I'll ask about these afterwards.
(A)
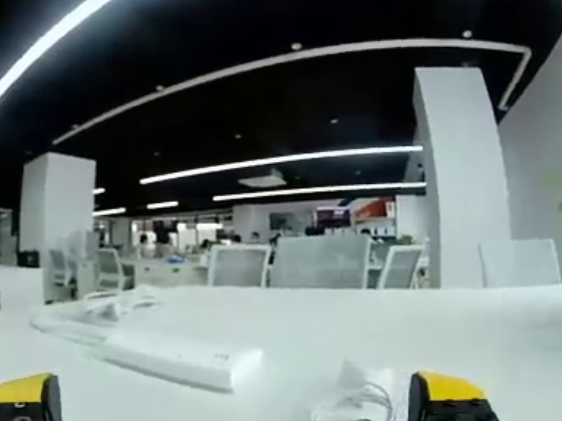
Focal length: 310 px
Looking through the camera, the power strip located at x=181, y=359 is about 0.3 m away.
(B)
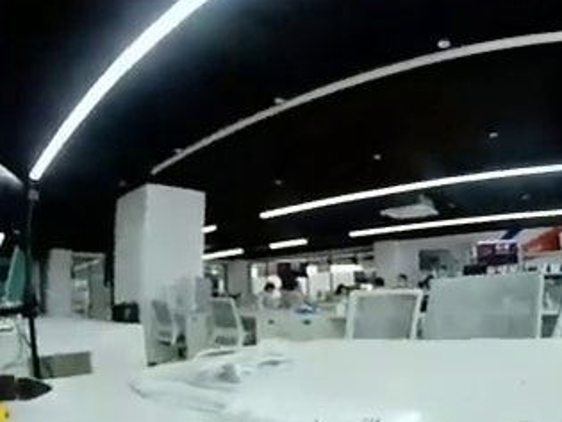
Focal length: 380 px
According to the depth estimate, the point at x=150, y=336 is 4.4 m from the camera.
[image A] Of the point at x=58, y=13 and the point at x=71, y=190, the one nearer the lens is the point at x=58, y=13.
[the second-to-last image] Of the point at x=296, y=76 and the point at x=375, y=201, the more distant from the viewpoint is the point at x=375, y=201.
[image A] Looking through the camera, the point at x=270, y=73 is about 3.1 m away.
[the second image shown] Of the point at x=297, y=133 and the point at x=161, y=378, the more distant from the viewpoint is the point at x=297, y=133.
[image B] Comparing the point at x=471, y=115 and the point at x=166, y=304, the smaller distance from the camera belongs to the point at x=471, y=115.
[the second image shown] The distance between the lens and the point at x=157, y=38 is 2.3 m.
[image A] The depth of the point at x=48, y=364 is 0.3 m.
